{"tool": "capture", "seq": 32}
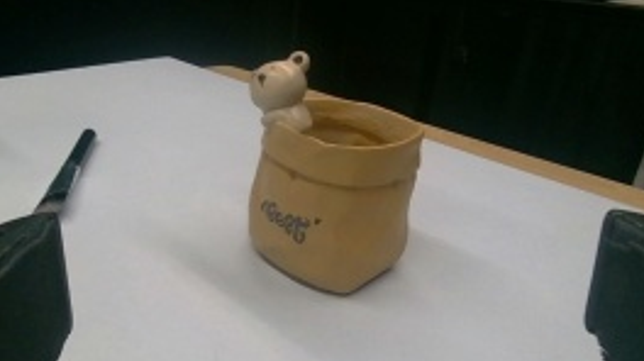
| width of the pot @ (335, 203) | 8 cm. |
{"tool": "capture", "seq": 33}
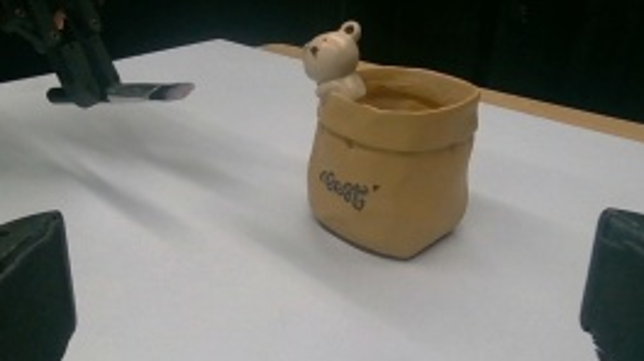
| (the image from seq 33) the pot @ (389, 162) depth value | 24 cm. |
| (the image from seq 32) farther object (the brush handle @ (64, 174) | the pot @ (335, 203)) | The brush handle. |
